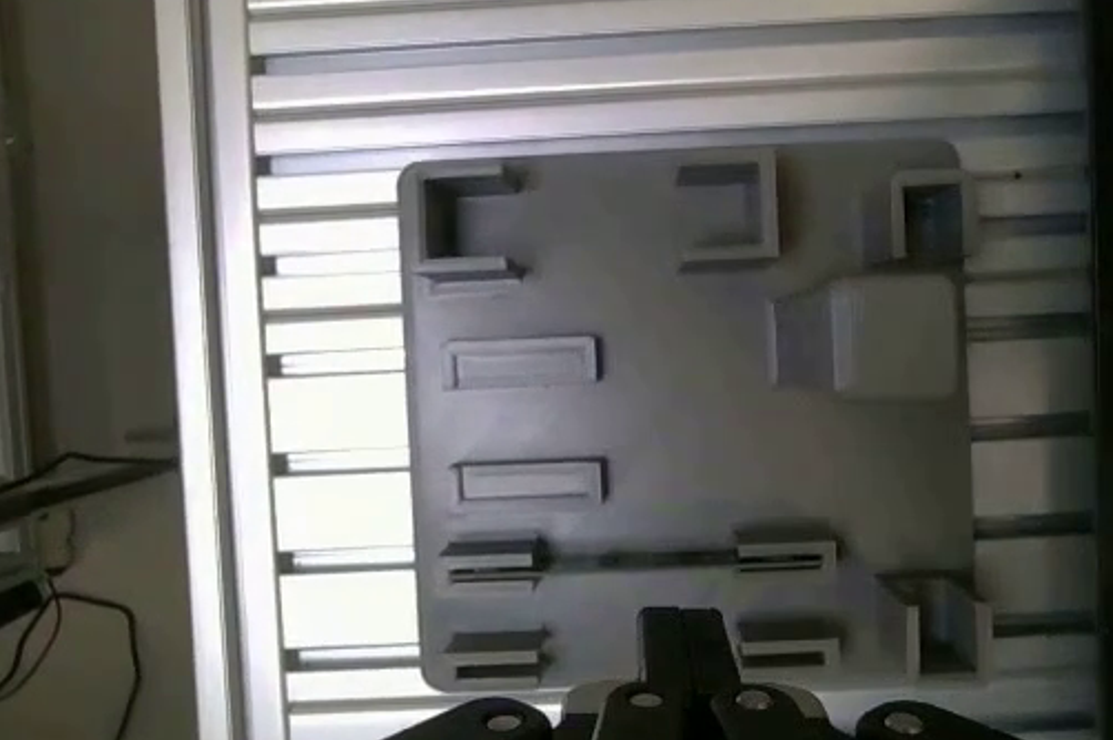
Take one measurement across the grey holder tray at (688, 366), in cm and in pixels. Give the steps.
Real span ≈ 21.6 cm
Edges: (410, 434), (966, 409)
Span in the image = √((966 − 410)² + (434 − 409)²) = 557 px
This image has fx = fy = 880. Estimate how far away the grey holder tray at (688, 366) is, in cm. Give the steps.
Distance = focal length × real span / span in the image = 880 × 21.6 / 557 = 34.1 cm
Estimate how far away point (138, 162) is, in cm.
119.1
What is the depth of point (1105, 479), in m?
0.328
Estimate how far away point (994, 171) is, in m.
0.341
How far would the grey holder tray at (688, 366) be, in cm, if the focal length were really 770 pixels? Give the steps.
Distance = focal length × real span / span in the image = 770 × 21.6 / 557 = 29.9 cm
